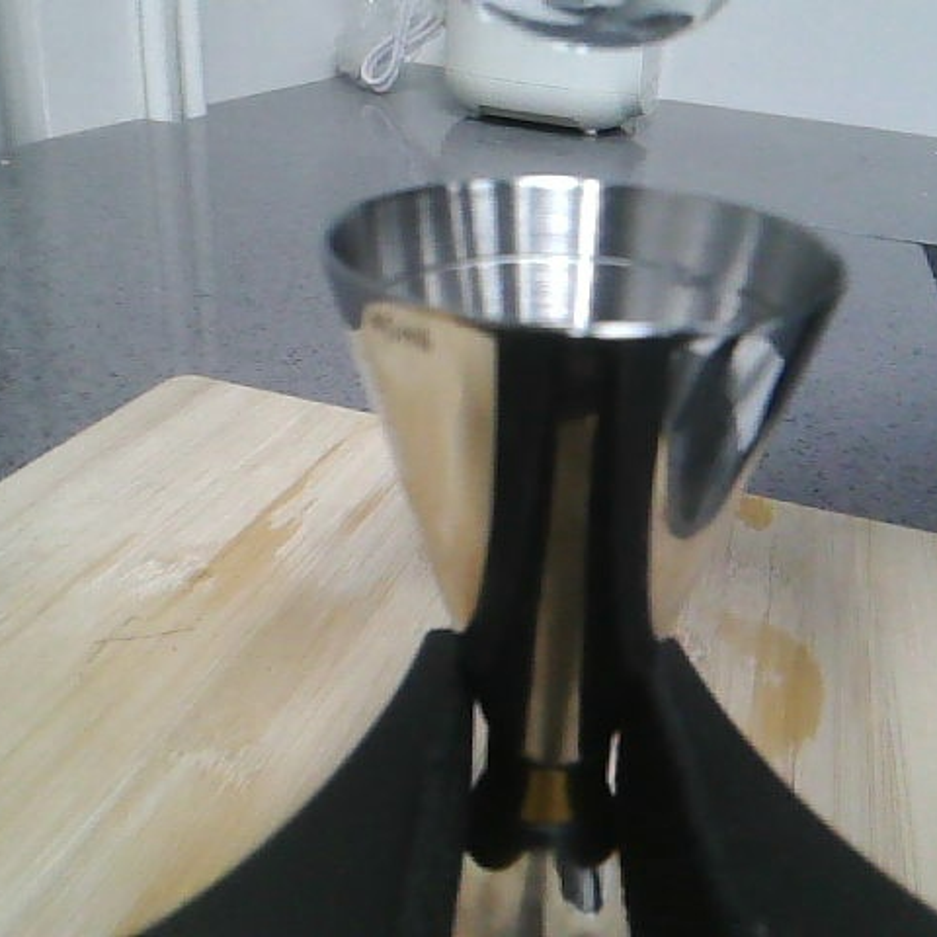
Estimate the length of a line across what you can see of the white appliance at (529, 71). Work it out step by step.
Physical span: about 21.2 cm
Opposite edges: (445, 50), (655, 103)
Span in the image = sqrt((655 - 445)^2 + (103 - 50)^2) = 217 px
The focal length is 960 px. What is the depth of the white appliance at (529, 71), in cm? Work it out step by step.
Depth = focal length * physical span / span in the image = 960 * 21.2 / 217 = 93.8 cm
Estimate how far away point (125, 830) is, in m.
0.173
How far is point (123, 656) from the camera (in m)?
0.212
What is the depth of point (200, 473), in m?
0.281
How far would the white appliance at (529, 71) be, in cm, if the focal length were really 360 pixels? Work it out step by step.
Depth = focal length * physical span / span in the image = 360 * 21.2 / 217 = 35.2 cm
